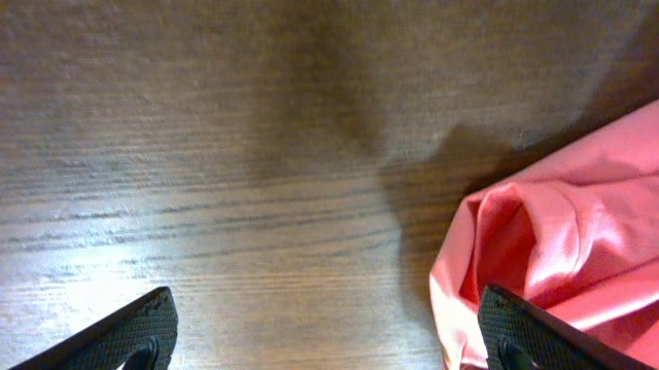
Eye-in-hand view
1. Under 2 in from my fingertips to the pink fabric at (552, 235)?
no
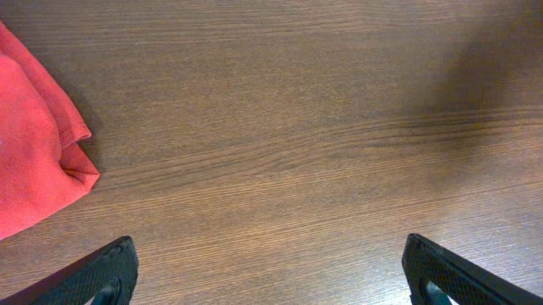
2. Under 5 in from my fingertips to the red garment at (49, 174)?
no
